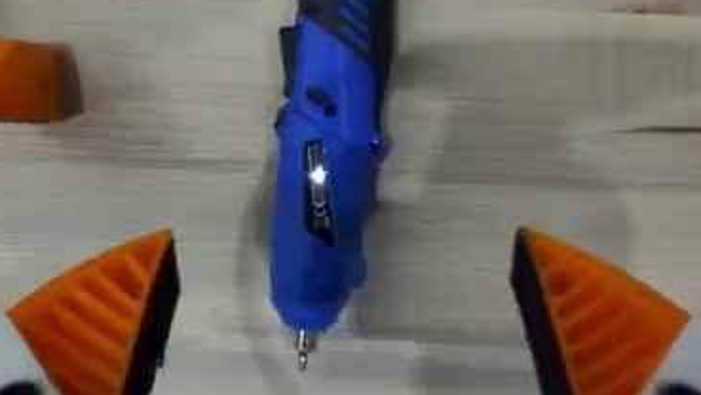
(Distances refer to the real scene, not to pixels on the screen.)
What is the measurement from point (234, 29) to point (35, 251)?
16.4 cm

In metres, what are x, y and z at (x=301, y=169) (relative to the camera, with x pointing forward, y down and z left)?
(0.331, -0.013, 0.024)

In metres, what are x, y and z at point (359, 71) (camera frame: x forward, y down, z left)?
(0.330, -0.060, -0.004)

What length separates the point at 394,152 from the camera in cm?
37.1

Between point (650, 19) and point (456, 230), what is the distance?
0.146 m

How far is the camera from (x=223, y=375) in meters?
0.385

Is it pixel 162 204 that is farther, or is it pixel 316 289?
pixel 162 204

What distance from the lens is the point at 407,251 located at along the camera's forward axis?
1.235 ft

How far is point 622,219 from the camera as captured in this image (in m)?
0.373

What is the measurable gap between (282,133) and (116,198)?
10.6 centimetres

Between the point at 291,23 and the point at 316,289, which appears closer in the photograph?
the point at 316,289

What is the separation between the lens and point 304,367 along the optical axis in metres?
0.377

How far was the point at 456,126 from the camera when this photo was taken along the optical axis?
0.369 metres

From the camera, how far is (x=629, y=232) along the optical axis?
1.227 ft

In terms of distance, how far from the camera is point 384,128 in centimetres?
37.0

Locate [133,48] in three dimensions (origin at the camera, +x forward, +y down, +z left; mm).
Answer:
(367, -79, 115)

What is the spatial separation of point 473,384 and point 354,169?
5.63 inches

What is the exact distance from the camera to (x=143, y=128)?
14.60 inches

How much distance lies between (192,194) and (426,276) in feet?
0.440

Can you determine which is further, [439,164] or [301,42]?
[439,164]
